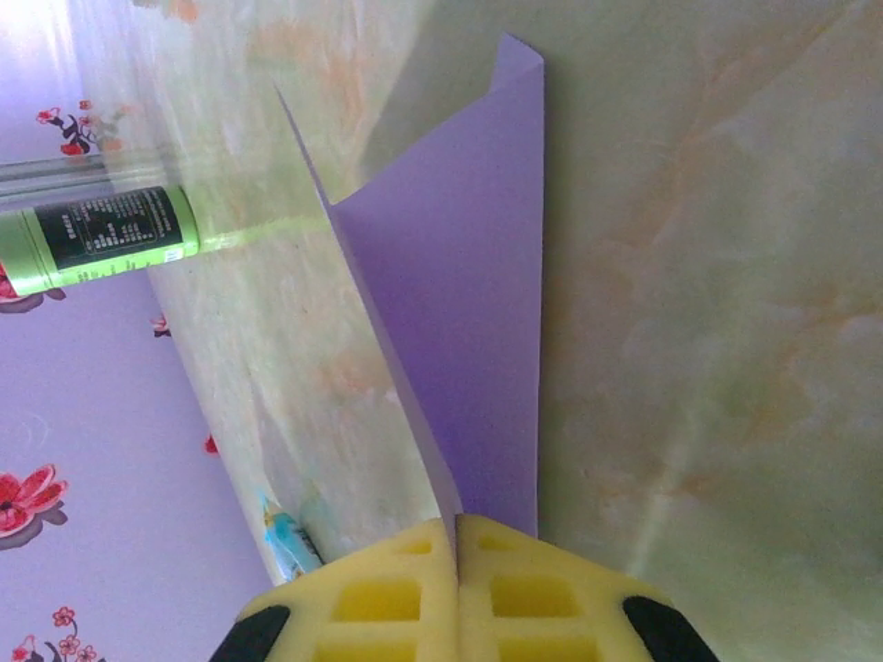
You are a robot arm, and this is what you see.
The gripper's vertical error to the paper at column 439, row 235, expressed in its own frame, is 4.0 centimeters up.
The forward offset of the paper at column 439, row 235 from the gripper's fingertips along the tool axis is 5.5 centimeters.
